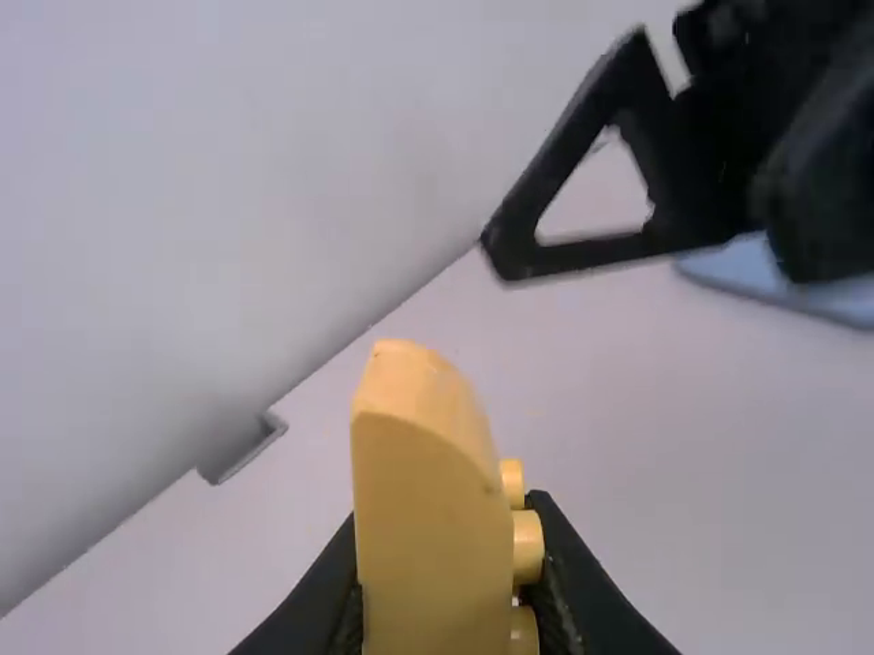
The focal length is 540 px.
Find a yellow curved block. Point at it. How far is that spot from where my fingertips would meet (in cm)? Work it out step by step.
Where the fingertips would meet: at (451, 526), depth ~ 9.5 cm
Yellow curved block: at (432, 508), depth ~ 6.7 cm
Forward = object depth - fingertip depth = 6.7 - 9.5 = -2.8 cm
Right of the fingertips ~ -0.3 cm
Down from the fingertips ~ -1.2 cm
Straight-line distance = sqrt(forward**2 + right**2 + down**2) = sqrt((-2.8)**2 + (-0.3)**2 + (-1.2)**2) = 3.1 cm
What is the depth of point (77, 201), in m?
0.291
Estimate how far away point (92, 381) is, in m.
0.332
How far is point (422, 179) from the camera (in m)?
0.491
